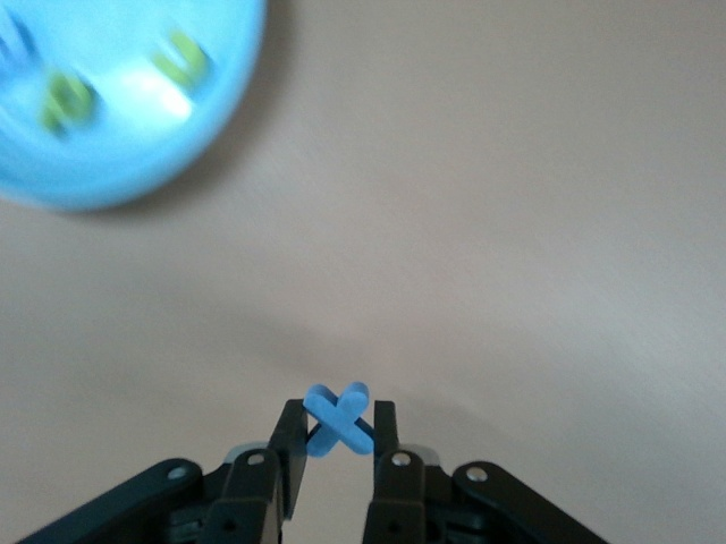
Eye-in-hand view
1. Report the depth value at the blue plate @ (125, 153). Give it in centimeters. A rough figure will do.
I'd say 22 cm.
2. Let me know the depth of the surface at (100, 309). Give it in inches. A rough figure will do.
It's about 9 in away.
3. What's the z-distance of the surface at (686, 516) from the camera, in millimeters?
The depth is 219 mm.
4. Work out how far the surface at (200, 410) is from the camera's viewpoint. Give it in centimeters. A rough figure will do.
23 cm.
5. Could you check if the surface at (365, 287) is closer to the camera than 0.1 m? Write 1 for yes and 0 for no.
0
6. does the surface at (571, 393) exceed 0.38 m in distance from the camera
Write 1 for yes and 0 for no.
0
